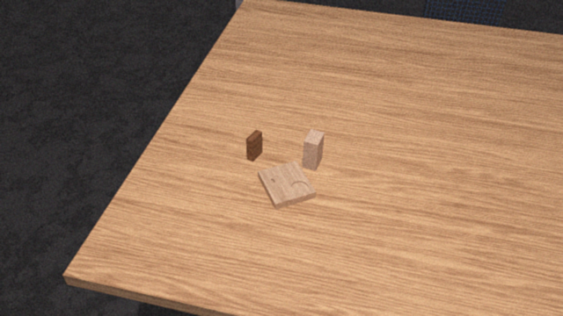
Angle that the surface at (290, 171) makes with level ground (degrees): 0
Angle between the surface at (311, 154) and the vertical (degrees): 0
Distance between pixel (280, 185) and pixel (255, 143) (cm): 10.0
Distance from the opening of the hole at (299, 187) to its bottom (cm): 0.3
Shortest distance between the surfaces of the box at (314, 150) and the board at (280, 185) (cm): 0.9
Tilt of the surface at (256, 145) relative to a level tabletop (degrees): 90
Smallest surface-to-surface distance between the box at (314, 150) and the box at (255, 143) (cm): 8.6
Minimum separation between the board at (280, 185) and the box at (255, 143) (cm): 4.1
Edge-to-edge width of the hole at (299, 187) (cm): 3.1
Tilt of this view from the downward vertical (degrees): 47
